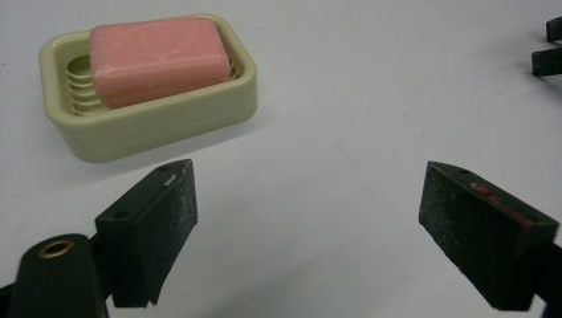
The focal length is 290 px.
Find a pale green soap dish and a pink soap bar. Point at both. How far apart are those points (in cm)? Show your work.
Pale green soap dish: pixel (106, 134), depth ≈ 15.9 cm
Pink soap bar: pixel (158, 58), depth ≈ 16.4 cm
Difference across the image ≈ 5.1 cm
Depth difference = 16.4 - 15.9 = 0.5 cm
Distance = √(difference across the image² + depth difference²) = √(5.1² + 0.5²) = 5.1 cm
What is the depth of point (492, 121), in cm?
23.7
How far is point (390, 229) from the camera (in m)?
0.171
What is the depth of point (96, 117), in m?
0.152
